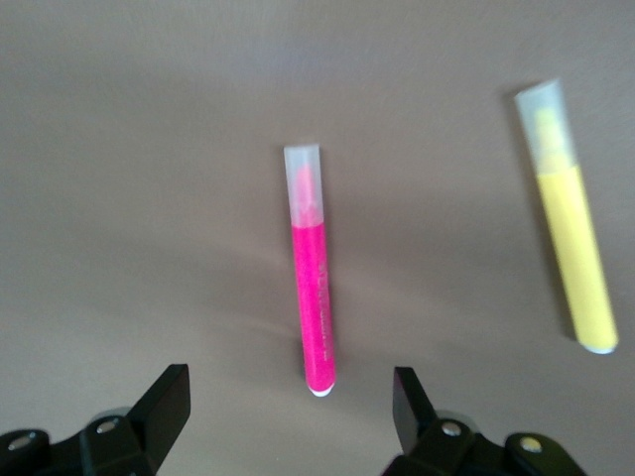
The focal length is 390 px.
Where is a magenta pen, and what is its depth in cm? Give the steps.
Location: (313, 289)
Opposite edges: (294, 272), (329, 269)
Span in the image = √((329 - 294)² + (272 - 269)²) = 35 px
True span ≈ 1.7 cm
Distance from the camera = focal length × true span / span in the image = 390 × 1.7 / 35 = 18.9 cm
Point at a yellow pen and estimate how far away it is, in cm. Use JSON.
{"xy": [571, 239], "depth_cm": 17.0}
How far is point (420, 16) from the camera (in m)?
0.149
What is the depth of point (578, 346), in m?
0.194
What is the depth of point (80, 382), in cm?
22.9
